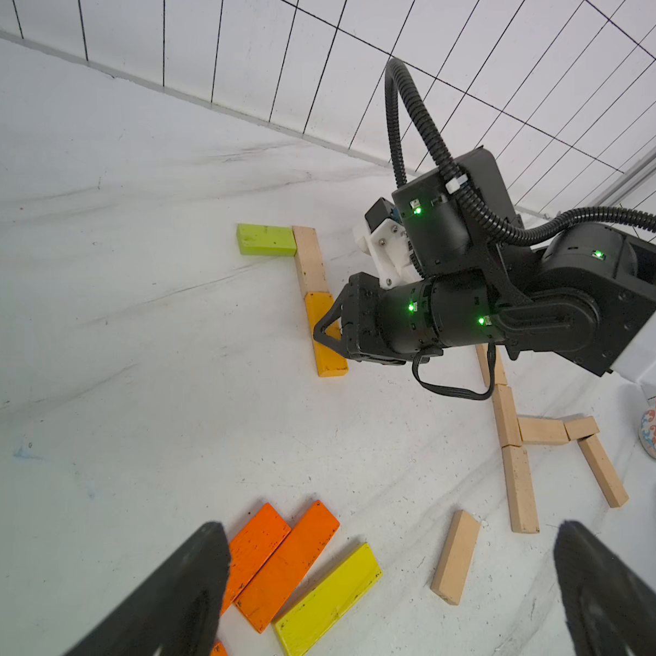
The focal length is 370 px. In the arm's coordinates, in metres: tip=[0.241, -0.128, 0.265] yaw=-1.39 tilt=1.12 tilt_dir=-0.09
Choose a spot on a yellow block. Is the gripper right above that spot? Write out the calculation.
Yellow block: pixel (338, 593)
Going straight down, the gripper lands at: (221, 570)
Error right in the picture: about 0.091 m
Error up in the picture: about -0.014 m
Picture right, in the arm's axes = (cos(yaw), sin(yaw)) = (cos(-1.39), sin(-1.39)) = (0.180, -0.984)
Picture up, in the arm's axes = (-sin(yaw), cos(yaw)) = (0.984, 0.180)
Move = error right * picture right + error up * picture up = 0.091 * (0.180, -0.984) + (-0.014) * (0.984, 0.180) = (0.003, -0.092) m
Goal = tip + move = (0.241, -0.128) + (0.003, -0.092) = (0.244, -0.220) m
Distance to move = sqrt(0.003^2 + (-0.092)^2) = 0.092 m
Lined up (within 0.02 m)? 0.092 >= 0.02, so no
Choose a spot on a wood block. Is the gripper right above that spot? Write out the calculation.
Wood block: pixel (455, 563)
Going straight down, the gripper lands at: (221, 570)
Error right in the picture: about 0.208 m
Error up in the picture: about 0.008 m
Picture right, in the arm's axes = (cos(yaw), sin(yaw)) = (cos(-1.39), sin(-1.39)) = (0.180, -0.984)
Picture up, in the arm's axes = (-sin(yaw), cos(yaw)) = (0.984, 0.180)
Move = error right * picture right + error up * picture up = 0.208 * (0.180, -0.984) + 0.008 * (0.984, 0.180) = (0.045, -0.203) m
Goal = tip + move = (0.241, -0.128) + (0.045, -0.203) = (0.286, -0.331) m
Distance to move = sqrt(0.045^2 + (-0.203)^2) = 0.208 m
Lined up (within 0.02 m)? 0.208 >= 0.02, so no
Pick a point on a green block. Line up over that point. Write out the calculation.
Green block: pixel (262, 240)
Going straight down, the gripper lands at: (221, 570)
Error right in the picture: about -0.027 m, ignoring height (the point only appears right of the landing spot because of the viewpoint)
Error up in the picture: about 0.291 m
Picture right, in the arm's axes = (cos(yaw), sin(yaw)) = (cos(-1.39), sin(-1.39)) = (0.180, -0.984)
Picture up, in the arm's axes = (-sin(yaw), cos(yaw)) = (0.984, 0.180)
Move = error right * picture right + error up * picture up = -0.027 * (0.180, -0.984) + 0.291 * (0.984, 0.180) = (0.281, 0.079) m
Goal = tip + move = (0.241, -0.128) + (0.281, 0.079) = (0.522, -0.049) m
Distance to move = sqrt(0.281^2 + 0.079^2) = 0.292 m
Lined up already (within 0.02 m)? 0.292 >= 0.02, so no
